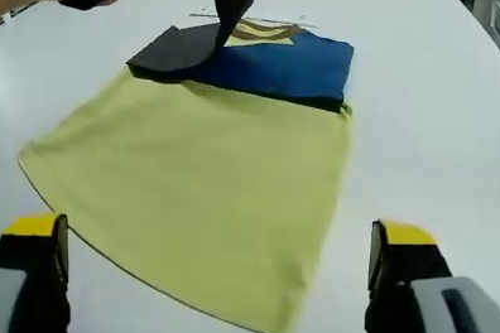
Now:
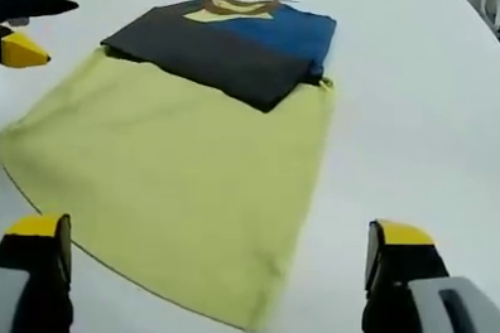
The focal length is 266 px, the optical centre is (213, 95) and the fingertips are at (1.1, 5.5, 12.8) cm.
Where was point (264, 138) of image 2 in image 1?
[286, 157]
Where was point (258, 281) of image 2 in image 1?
[282, 290]
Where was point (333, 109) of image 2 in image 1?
[352, 134]
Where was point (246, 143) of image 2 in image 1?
[270, 162]
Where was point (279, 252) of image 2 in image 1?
[302, 264]
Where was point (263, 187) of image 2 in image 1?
[286, 204]
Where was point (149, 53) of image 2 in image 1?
[174, 75]
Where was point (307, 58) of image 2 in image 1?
[327, 84]
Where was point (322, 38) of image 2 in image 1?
[341, 64]
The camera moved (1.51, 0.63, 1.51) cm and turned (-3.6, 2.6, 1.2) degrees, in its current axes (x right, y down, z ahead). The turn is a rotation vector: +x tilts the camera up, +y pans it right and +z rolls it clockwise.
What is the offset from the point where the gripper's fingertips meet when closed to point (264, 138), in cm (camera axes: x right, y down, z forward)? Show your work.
Same point in image 1: (286, 157)
Lens distortion: too large to triangulate
Depth ~ 22.6 cm
Right of the camera = (x - centre x) * depth / focal length = (264 - 213) * 22.6 / 266 = 4.3 cm
Down from the camera = (y - centre y) * depth / focal length = (138 - 95) * 22.6 / 266 = 3.7 cm
Offset = (right, down, depth) - fingertips = (4.3, 3.7, 22.6) - (1.1, 5.5, 12.8) = (3.2, -1.8, 9.8) cm
Is that point where the fingertips would close? no
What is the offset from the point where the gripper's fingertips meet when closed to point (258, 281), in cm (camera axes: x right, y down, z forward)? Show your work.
Same point in image 1: (282, 290)
Lens distortion: too large to triangulate
Depth ~ 13.7 cm
Right of the camera ~ 2.9 cm
Down from the camera ~ 11.8 cm
Offset = (right, down, depth) - fingertips = (2.9, 11.8, 13.7) - (1.1, 5.5, 12.8) = (1.8, 6.3, 0.9) cm
Is that point where the fingertips would close? no
